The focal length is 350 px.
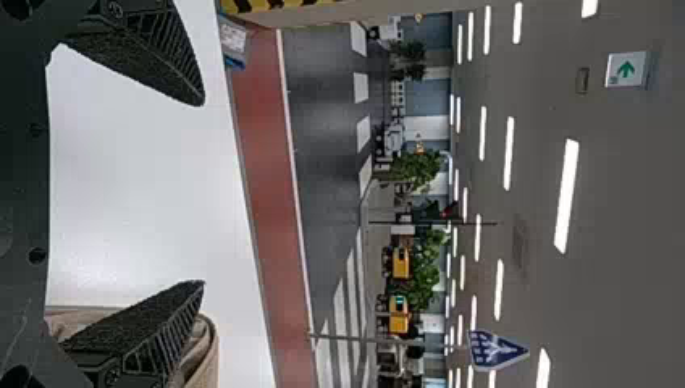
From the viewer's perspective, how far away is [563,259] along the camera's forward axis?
153.59 inches

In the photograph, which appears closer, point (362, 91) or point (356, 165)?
point (356, 165)

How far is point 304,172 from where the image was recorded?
3596 millimetres

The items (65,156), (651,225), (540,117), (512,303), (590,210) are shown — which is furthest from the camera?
(512,303)

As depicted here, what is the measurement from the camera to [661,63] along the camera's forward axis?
7.644 feet

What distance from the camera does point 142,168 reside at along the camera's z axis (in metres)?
0.323

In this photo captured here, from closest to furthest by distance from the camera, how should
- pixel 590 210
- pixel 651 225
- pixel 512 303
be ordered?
pixel 651 225 → pixel 590 210 → pixel 512 303

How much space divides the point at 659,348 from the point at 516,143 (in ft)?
12.673

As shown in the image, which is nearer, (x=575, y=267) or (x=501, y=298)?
(x=575, y=267)

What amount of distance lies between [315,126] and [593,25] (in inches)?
112.57

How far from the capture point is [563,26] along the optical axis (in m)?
3.860

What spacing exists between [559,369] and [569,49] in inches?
140.71

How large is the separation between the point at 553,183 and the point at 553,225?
505mm

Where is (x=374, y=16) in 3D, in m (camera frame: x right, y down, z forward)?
(0.214, -1.203, 2.386)

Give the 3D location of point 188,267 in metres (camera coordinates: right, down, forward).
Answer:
(-0.173, 0.084, 0.391)

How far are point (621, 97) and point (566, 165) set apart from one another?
1.066m

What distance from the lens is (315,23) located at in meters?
2.506

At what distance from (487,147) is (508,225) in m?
2.376

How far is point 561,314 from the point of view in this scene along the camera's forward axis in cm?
393.8

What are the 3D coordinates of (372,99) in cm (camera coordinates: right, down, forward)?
(74.6, -234.1, 880.4)

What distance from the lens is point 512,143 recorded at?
231.65 inches

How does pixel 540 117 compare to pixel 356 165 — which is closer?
pixel 540 117

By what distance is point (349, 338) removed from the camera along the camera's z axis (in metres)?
3.350
